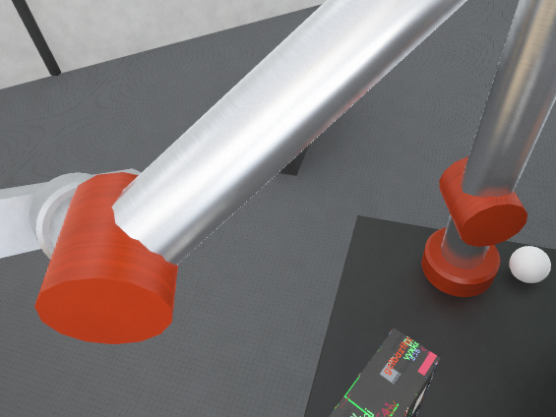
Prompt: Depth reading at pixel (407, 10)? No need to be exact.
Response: As far as I can tell, pixel (407, 10) is 21 centimetres from the camera.

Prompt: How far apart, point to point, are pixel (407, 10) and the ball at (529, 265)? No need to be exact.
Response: The estimated distance from the ball at (529, 265) to pixel (407, 10) is 39 centimetres.

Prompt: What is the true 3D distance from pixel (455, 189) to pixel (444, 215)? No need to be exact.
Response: The distance of pixel (455, 189) from pixel (444, 215) is about 100 centimetres.

